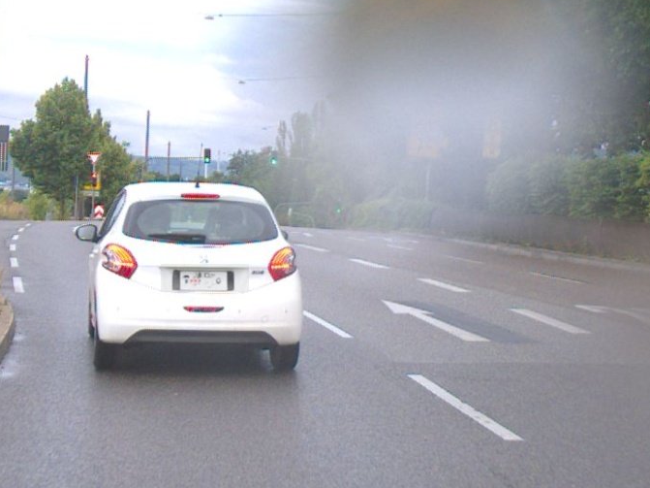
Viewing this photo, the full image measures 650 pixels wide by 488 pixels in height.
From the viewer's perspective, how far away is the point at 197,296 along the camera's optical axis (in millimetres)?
11760

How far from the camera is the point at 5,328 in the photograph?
14.8m

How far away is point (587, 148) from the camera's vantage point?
47.6 meters

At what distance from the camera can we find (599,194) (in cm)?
3941

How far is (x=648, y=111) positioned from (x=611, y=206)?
5146 mm

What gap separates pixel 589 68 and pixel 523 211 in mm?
5804

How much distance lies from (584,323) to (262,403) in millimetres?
8020

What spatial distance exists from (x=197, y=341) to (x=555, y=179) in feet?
105

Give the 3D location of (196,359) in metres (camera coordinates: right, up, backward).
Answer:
(-0.97, -0.82, -11.75)

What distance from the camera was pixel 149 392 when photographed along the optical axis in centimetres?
1155

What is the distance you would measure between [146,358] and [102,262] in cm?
129

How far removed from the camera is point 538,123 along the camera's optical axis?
5473 centimetres

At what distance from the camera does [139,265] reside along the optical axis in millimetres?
11403

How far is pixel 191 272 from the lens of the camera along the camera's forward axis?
11.8 m

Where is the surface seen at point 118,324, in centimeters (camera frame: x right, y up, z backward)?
(-155, -57, -1170)

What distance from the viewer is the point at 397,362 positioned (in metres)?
13.8

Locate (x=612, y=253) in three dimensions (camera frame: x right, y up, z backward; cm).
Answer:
(669, -20, -3668)
